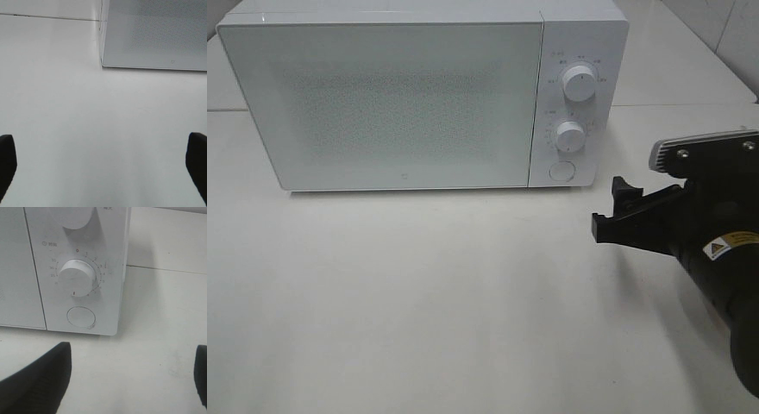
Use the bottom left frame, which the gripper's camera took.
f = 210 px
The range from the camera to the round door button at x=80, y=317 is 27.1 centimetres.
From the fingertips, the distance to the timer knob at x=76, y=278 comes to 13.1 centimetres.
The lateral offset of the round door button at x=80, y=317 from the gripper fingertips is 6.6 centimetres left.
